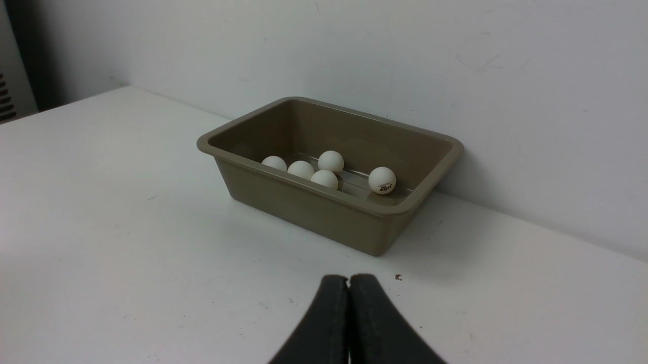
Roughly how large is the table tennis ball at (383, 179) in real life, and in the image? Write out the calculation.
Real size ≈ 4.0 cm
Endpoints: (370, 186), (394, 174)
Size in pixels = √((394 − 370)² + (186 − 174)²) = 27 px
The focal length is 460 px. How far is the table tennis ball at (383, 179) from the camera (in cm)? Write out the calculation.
Depth = focal length × real size / size in pixels = 460 × 4.0 / 27 = 68.1 cm
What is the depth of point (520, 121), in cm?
58.8
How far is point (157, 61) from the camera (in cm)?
92.7
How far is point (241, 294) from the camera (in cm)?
50.5
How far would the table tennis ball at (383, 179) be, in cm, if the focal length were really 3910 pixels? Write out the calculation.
Depth = focal length × real size / size in pixels = 3910 × 4.0 / 27 = 579.3 cm
